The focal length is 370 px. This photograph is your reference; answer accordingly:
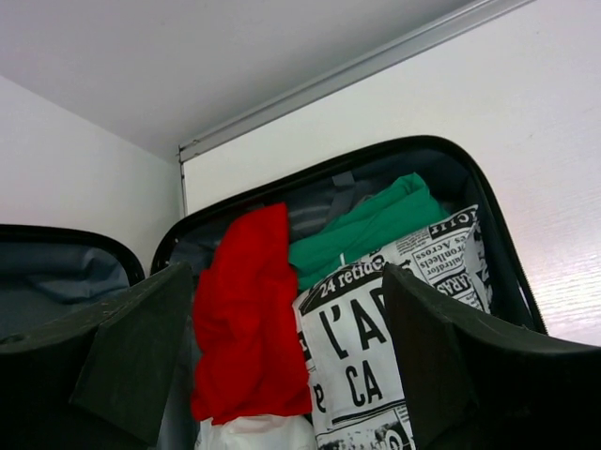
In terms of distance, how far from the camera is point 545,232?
1.327 ft

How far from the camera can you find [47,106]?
1.908ft

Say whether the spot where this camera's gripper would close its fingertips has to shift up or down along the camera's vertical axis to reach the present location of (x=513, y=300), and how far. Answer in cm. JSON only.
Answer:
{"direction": "down", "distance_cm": 4.6}

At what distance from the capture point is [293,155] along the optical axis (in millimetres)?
574

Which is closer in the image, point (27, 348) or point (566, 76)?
point (27, 348)

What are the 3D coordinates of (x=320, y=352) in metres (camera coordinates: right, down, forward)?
(0.018, 0.138, 0.399)

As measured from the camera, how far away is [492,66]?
474mm

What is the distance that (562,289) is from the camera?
38.6 cm

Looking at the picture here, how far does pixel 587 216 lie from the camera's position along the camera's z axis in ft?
1.28

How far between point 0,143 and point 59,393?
59.6cm

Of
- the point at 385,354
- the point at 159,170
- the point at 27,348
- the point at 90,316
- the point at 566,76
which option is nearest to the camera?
the point at 27,348

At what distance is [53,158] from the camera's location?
1.861 feet

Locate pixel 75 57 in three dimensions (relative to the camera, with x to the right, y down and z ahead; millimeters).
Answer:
(-327, -240, 521)

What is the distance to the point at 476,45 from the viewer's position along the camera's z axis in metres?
0.49

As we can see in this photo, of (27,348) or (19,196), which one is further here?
(19,196)

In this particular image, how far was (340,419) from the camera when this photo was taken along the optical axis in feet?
1.21

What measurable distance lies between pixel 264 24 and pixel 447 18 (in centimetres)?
26.6

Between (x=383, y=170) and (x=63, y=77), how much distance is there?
1.642ft

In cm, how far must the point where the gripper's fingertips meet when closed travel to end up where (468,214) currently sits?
24.3

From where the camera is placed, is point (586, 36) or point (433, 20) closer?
point (586, 36)

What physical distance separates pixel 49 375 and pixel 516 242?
0.45 m

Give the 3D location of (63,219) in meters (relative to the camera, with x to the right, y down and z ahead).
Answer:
(-0.367, -0.009, 0.556)

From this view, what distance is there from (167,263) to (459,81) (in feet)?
1.51

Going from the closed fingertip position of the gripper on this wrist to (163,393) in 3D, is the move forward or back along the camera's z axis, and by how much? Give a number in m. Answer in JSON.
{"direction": "back", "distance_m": 0.031}

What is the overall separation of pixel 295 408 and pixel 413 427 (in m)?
0.32

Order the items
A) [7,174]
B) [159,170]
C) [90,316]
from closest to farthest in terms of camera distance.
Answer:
[90,316]
[7,174]
[159,170]

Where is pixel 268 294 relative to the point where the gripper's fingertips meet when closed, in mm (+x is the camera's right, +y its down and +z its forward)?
(-35, 62, 279)
